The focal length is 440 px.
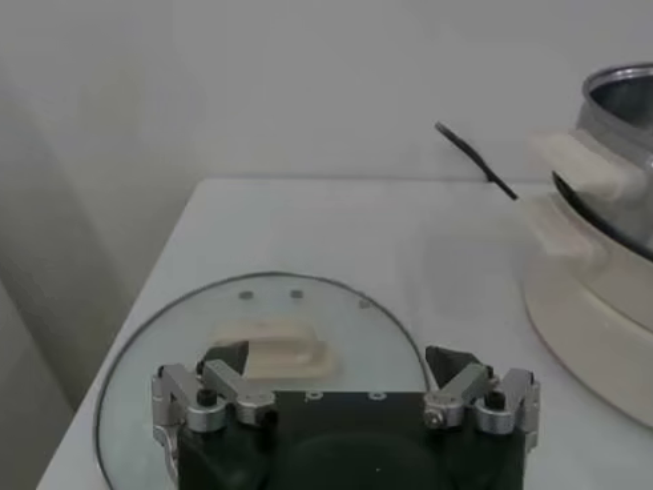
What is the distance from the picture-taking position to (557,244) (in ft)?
1.120

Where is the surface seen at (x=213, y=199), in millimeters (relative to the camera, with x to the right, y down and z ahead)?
(-163, -66, 625)

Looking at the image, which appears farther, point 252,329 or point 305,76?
point 305,76

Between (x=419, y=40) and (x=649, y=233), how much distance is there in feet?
1.243

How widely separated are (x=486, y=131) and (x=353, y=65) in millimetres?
214

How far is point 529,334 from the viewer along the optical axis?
1.428ft

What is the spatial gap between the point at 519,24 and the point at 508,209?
23.5 centimetres

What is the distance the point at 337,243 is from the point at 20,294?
0.675 metres

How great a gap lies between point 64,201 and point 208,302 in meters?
0.418

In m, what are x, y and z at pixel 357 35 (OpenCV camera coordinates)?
(0.039, -0.268, 0.561)

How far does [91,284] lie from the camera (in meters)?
0.807

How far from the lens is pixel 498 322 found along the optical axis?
0.448 metres

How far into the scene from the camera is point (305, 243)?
1.797 ft

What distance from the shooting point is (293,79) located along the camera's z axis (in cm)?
59.3

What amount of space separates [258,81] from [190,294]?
0.310 m

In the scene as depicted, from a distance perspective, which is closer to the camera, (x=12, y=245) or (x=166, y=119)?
(x=166, y=119)

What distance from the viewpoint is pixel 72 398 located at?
101.7 centimetres

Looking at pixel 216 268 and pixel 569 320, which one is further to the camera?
pixel 216 268

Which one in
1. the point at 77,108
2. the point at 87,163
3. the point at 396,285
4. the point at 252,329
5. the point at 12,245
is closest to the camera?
the point at 252,329

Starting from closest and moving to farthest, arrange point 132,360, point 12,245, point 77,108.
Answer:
point 132,360
point 77,108
point 12,245

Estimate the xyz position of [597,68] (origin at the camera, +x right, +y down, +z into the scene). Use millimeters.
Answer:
(358, -233, 584)

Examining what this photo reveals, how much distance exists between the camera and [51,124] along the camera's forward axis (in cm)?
62.6

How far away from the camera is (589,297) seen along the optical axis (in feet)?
1.179
